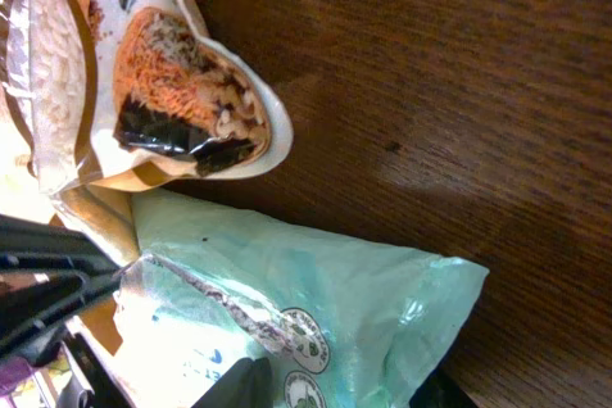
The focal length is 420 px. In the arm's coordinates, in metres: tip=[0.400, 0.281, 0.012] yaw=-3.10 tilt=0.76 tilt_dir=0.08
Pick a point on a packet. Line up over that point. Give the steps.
Packet: pixel (249, 286)
Spot straight below the gripper: (331, 382)
Gap right in the image ≈ -0.017 m
Gap up in the image ≈ 0.022 m
Image right, in the arm's axes = (cos(yaw), sin(yaw)) = (cos(-3.10), sin(-3.10)) = (-0.999, -0.042)
Image up, in the arm's axes = (-sin(yaw), cos(yaw)) = (0.042, -0.999)
Move = gap right × image right + gap up × image up = -0.017 × (-0.999, -0.042) + 0.022 × (0.042, -0.999) = (0.018, -0.021) m
New position = tip + move = (0.400, 0.281) + (0.018, -0.021) = (0.418, 0.260) m
Distance to move = √(0.018² + (-0.021)²) = 0.028 m
Already lined up (within 0.02 m)? 0.028 ≥ 0.02, so no
